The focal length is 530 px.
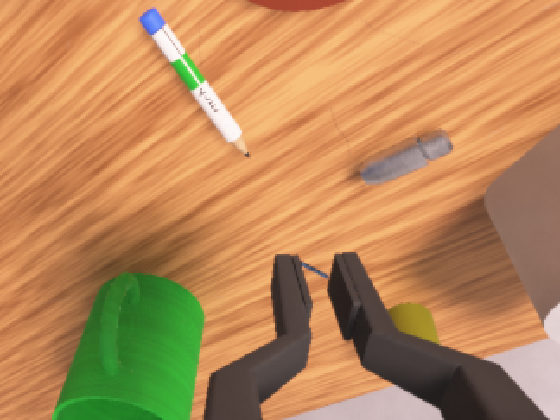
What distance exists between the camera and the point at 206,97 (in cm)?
26.8

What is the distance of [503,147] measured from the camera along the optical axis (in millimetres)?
300

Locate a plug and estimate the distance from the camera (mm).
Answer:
(405, 158), 286 mm

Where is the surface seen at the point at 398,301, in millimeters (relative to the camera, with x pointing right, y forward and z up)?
(75, 376, -60)

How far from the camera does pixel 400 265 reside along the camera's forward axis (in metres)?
0.355

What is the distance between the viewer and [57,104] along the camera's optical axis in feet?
0.919

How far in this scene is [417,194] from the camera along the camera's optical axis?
32.0cm

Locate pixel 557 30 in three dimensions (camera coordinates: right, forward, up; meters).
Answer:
(0.122, 0.261, 0.081)

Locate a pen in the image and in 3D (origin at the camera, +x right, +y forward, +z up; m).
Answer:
(192, 78), at (-0.044, 0.261, 0.066)

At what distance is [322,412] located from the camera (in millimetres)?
697

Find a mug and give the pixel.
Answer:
(139, 370)

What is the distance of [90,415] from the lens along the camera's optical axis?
35.2 cm

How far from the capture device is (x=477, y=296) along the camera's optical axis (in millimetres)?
371
